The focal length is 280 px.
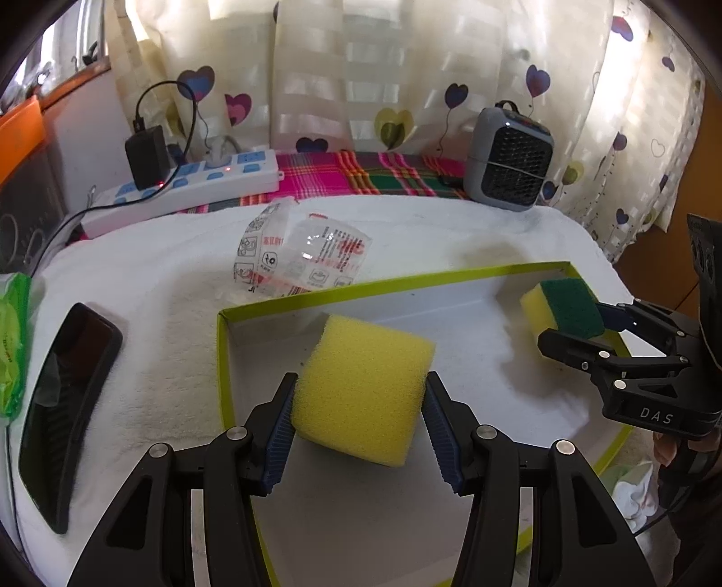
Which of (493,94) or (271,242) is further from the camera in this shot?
(493,94)

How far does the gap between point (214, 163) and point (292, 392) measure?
0.942 feet

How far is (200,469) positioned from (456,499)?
0.119m

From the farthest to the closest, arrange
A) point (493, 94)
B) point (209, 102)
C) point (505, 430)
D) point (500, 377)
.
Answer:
point (493, 94) → point (209, 102) → point (500, 377) → point (505, 430)

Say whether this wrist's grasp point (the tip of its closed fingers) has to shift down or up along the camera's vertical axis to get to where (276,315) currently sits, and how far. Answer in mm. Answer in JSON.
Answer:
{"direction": "up", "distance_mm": 31}

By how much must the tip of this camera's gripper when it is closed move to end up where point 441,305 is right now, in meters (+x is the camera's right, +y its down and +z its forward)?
(0.055, -0.036, 0.049)

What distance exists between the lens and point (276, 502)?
0.101 m

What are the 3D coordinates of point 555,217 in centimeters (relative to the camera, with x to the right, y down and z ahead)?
(31.0, -14.2, 34.5)

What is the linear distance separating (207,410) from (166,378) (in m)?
0.034

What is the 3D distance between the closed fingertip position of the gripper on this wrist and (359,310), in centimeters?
4.1

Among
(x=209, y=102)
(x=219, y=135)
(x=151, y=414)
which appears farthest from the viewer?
(x=219, y=135)

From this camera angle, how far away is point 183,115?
22.2cm

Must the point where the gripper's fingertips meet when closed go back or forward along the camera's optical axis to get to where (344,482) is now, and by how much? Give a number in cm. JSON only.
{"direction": "back", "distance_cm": 1.9}

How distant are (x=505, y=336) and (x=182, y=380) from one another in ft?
0.689

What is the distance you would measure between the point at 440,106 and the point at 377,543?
46.6 cm

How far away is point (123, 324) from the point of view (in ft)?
0.456

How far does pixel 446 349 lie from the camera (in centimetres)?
16.4

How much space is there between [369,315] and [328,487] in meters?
0.096

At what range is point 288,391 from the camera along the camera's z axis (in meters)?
0.099

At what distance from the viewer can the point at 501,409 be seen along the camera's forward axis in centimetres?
14.4

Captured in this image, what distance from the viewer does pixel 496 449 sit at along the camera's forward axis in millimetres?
64

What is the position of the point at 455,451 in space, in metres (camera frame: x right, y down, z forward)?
(0.027, 0.041, 0.068)

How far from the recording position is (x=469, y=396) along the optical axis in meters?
0.147

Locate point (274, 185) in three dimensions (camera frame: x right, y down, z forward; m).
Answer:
(-0.092, -0.131, 0.270)

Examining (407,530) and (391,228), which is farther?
(391,228)

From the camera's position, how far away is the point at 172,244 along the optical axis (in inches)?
7.56
